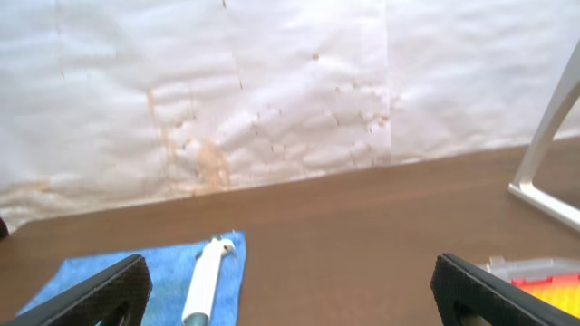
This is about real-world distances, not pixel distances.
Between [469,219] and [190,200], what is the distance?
0.509 meters

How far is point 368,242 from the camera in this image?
0.424 meters

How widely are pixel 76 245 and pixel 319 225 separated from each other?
1.397 feet

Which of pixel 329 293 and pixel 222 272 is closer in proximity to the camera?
pixel 329 293

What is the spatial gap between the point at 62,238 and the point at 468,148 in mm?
851

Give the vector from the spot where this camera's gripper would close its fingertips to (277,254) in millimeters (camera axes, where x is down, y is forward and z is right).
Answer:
(95, 330, -9)

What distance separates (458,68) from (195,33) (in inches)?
20.77

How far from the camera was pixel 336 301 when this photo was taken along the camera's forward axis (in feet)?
1.105

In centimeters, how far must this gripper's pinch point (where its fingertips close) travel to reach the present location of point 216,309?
29.3

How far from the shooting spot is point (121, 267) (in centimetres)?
8.8

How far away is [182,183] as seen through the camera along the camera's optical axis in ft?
2.065

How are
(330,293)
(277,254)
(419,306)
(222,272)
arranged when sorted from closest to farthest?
(419,306)
(330,293)
(222,272)
(277,254)

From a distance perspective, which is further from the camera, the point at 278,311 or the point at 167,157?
the point at 167,157

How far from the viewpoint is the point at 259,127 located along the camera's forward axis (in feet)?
1.988

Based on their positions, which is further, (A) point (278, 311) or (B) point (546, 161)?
(B) point (546, 161)

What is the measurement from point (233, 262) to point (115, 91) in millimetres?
401

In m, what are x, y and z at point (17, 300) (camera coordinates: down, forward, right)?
(0.188, 0.402, -0.366)

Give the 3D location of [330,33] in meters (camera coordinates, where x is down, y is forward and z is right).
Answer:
(-0.251, 0.560, 0.089)

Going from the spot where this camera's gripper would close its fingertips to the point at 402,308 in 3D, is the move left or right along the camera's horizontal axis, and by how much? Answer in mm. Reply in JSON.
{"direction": "right", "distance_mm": 129}

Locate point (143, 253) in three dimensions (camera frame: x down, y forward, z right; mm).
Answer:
(141, 461, -221)

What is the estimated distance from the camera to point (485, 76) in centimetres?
60.9

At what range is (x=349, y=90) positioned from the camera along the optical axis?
595 mm

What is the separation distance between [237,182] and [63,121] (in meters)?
0.360

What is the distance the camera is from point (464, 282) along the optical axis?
75 mm

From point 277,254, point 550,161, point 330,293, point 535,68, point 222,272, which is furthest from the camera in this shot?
point 535,68

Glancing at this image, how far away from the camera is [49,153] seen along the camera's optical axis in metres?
0.588

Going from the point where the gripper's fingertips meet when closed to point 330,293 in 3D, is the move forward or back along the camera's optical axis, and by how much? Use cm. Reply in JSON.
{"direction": "forward", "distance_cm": 25.1}
